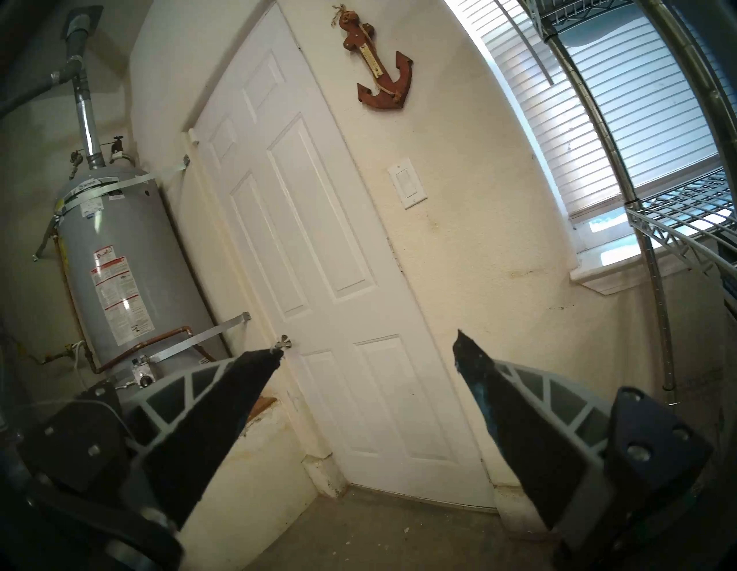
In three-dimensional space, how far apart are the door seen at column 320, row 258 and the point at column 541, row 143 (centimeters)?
About 75.5 centimetres

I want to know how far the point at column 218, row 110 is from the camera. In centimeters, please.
About 114.0 centimetres

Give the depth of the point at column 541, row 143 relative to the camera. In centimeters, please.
About 55.4 centimetres

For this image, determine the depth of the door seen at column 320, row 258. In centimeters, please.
About 102.6 centimetres

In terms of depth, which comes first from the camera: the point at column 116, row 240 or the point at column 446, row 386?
The point at column 446, row 386

